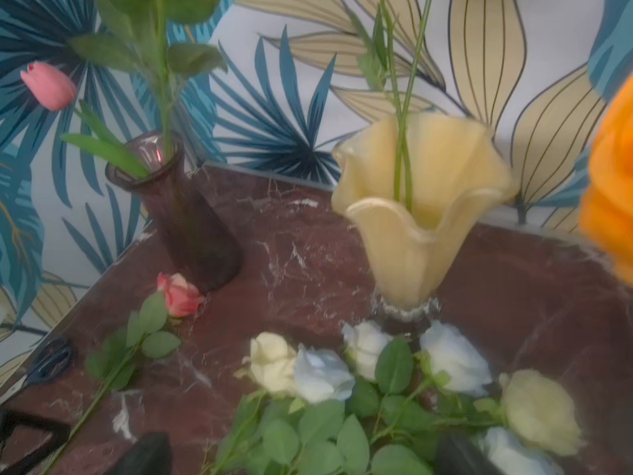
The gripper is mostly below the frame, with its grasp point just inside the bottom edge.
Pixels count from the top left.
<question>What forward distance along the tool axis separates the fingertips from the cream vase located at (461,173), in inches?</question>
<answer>Still 9.8 inches.</answer>
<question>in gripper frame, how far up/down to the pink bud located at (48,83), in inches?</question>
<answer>In the tool frame, the vertical correction needed to align with the pink bud located at (48,83) is 3.3 inches up.</answer>
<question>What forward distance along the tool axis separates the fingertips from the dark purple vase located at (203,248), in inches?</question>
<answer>Still 14.9 inches.</answer>
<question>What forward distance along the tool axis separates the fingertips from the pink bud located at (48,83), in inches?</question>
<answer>Still 12.3 inches.</answer>
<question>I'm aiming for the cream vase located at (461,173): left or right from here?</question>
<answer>For the cream vase located at (461,173), it's right.</answer>
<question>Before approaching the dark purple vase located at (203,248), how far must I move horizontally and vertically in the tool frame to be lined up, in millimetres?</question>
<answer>It's 143 millimetres to the left and 120 millimetres down.</answer>
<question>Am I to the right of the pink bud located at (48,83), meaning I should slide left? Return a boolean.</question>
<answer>true</answer>
